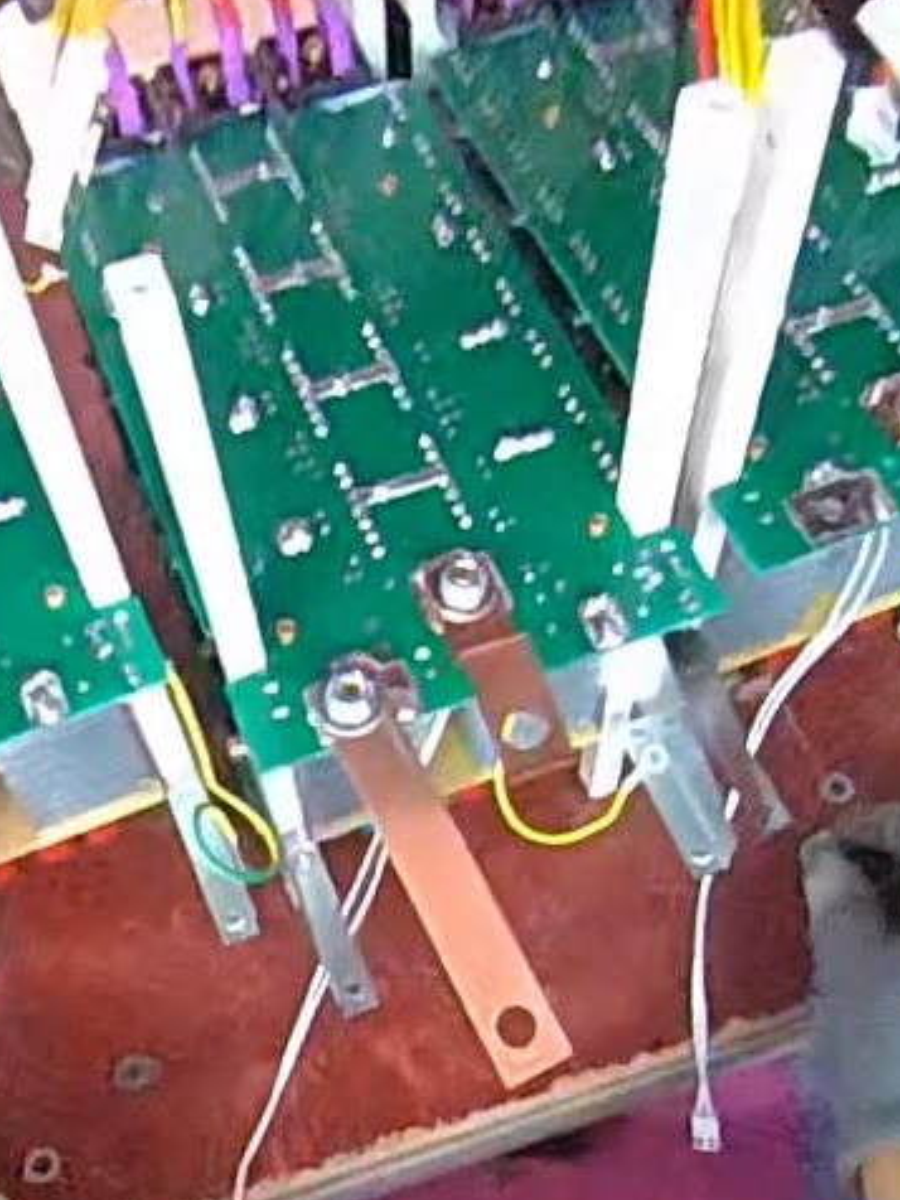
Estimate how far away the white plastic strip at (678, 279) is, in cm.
33.6
